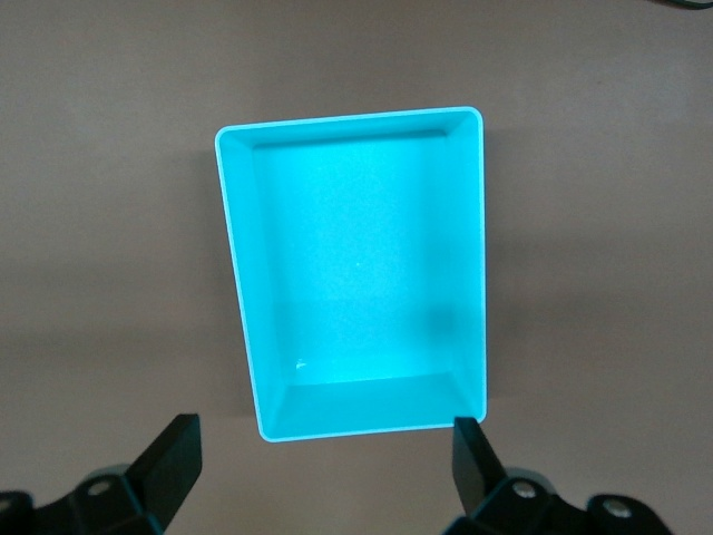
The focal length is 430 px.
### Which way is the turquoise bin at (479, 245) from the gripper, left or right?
right

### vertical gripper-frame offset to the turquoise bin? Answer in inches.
up by 2.2in

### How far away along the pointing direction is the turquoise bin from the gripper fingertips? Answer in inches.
8.3in

